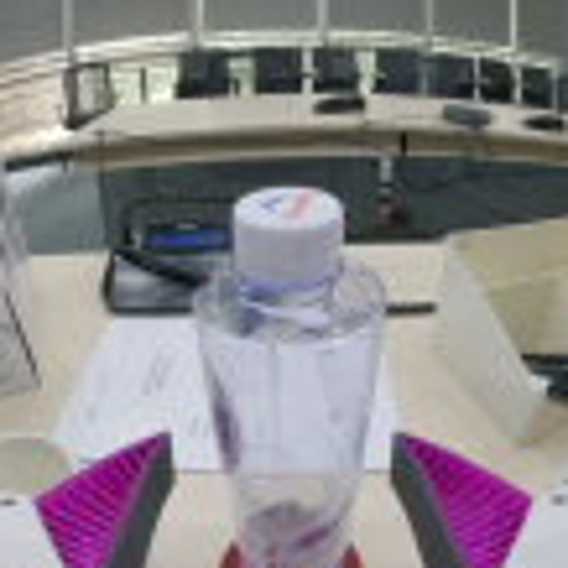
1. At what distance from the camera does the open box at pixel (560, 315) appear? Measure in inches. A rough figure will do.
15 in
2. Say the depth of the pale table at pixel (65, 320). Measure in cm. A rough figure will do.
49 cm
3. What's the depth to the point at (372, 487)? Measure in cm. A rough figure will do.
31 cm
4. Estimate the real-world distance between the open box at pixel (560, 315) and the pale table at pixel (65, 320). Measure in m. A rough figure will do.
0.53 m
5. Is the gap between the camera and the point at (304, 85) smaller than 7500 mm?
yep
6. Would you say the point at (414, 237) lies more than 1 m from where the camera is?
yep
